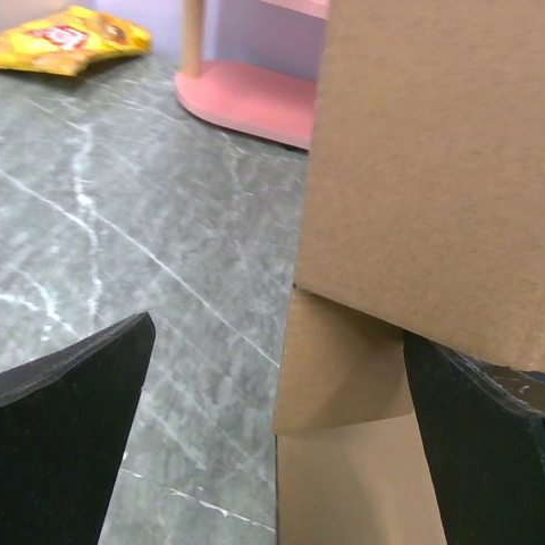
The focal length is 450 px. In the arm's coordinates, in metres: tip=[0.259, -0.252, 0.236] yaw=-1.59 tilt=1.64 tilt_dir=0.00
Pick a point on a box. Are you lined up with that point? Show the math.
Box: at (480, 218)
Spot straight below the gripper: (276, 328)
Gap right in the picture ≈ 0.036 m
Gap up in the picture ≈ -0.012 m (as if seen from straight overhead; perspective puts the point's pixel above the landing spot)
Picture right, in the arm's axes = (cos(yaw), sin(yaw)) = (cos(-1.59), sin(-1.59)) = (-0.019, -1.000)
Picture up, in the arm's axes = (-sin(yaw), cos(yaw)) = (1.000, -0.019)
Move = gap right × picture right + gap up × picture up = 0.036 × (-0.019, -1.000) + (-0.012) × (1.000, -0.019) = (-0.013, -0.036) m
Goal = tip + move = (0.259, -0.252) + (-0.013, -0.036) = (0.246, -0.288) m
Distance to move = √((-0.013)² + (-0.036)²) = 0.038 m
Lined up (within 0.02 m)? 0.038 ≥ 0.02, so no
